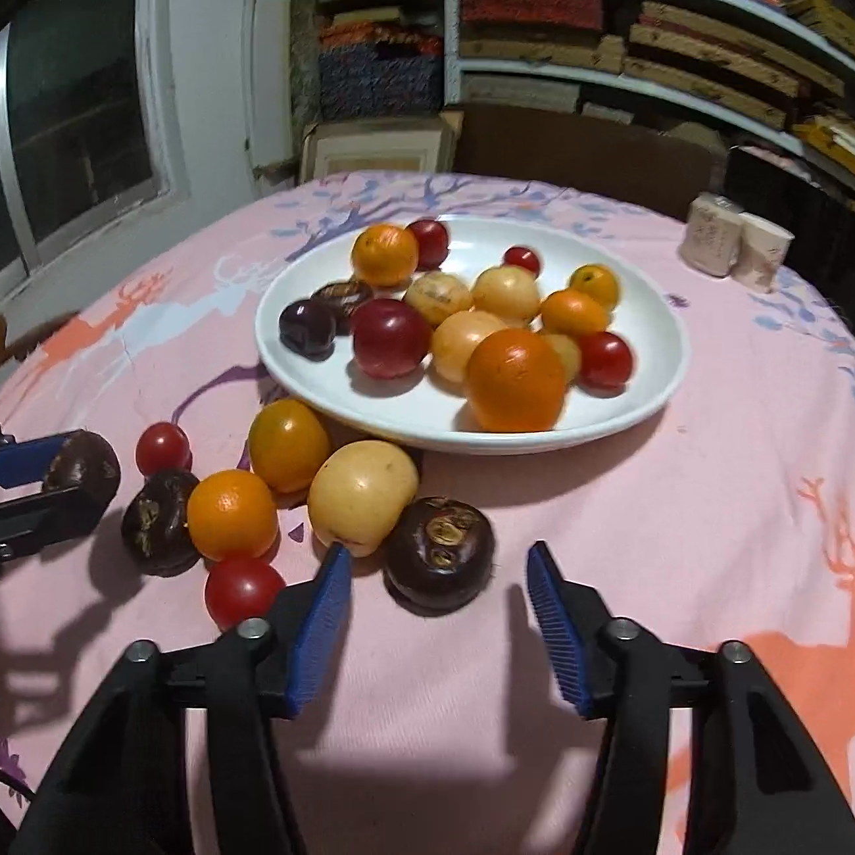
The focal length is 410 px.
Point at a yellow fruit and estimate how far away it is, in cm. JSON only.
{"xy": [363, 494], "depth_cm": 12.9}
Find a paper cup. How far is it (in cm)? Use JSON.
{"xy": [761, 254], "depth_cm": 31.2}
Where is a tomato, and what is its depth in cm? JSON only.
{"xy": [242, 590], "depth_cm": 11.6}
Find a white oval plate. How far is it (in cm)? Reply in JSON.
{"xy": [655, 389], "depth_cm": 17.3}
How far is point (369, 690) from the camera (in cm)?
11.5
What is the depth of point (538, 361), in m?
0.151
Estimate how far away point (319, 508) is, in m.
0.129
